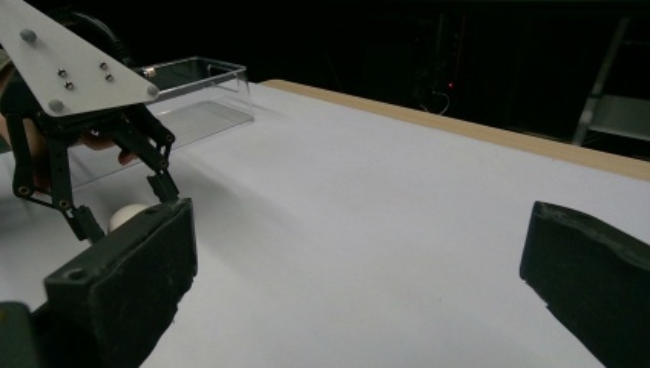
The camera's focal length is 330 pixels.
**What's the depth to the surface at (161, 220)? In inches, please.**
2.9 in

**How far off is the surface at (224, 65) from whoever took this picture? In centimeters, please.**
48.8 cm

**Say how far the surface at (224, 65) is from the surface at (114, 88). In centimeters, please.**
30.0 cm

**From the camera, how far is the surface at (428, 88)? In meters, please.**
1.649 m

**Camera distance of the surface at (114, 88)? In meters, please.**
0.211 m

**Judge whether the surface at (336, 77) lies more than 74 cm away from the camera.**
Yes

